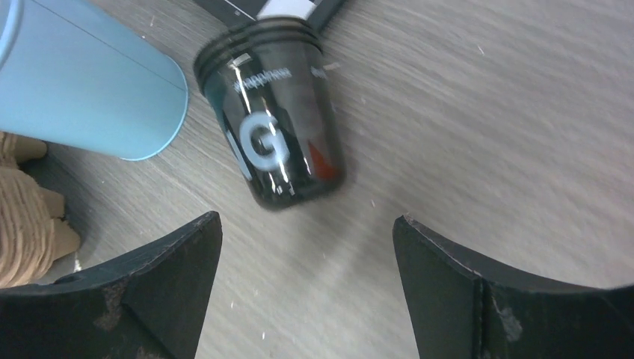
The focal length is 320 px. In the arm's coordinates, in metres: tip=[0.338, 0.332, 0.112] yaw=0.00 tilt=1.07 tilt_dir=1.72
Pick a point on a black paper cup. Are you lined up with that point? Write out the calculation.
Black paper cup: at (258, 66)
Going straight down, the gripper lands at: (342, 230)
Gap right in the picture ≈ -0.031 m
Gap up in the picture ≈ 0.088 m
Picture right, in the arm's axes = (cos(yaw), sin(yaw)) = (cos(0.00), sin(0.00)) = (1.000, 0.000)
Picture up, in the arm's axes = (-sin(yaw), cos(yaw)) = (0.000, 1.000)
Move = gap right · picture right + gap up · picture up = -0.031 · (1.000, 0.000) + 0.088 · (0.000, 1.000) = (-0.031, 0.088) m
Goal = tip + move = (0.338, 0.332) + (-0.031, 0.088) = (0.307, 0.420) m
Distance to move = √((-0.031)² + 0.088²) = 0.093 m
Lined up (within 0.02 m)? 0.093 ≥ 0.02, so no
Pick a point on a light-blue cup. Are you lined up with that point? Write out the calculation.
Light-blue cup: at (96, 95)
Going straight down, the gripper lands at: (342, 230)
Gap right in the picture ≈ -0.148 m
Gap up in the picture ≈ 0.087 m
Picture right, in the arm's axes = (cos(yaw), sin(yaw)) = (cos(0.00), sin(0.00)) = (1.000, 0.000)
Picture up, in the arm's axes = (-sin(yaw), cos(yaw)) = (0.000, 1.000)
Move = gap right · picture right + gap up · picture up = -0.148 · (1.000, 0.000) + 0.087 · (0.000, 1.000) = (-0.148, 0.087) m
Goal = tip + move = (0.338, 0.332) + (-0.148, 0.087) = (0.190, 0.419) m
Distance to move = √((-0.148)² + 0.087²) = 0.172 m
Lined up (within 0.02 m)? 0.172 ≥ 0.02, so no
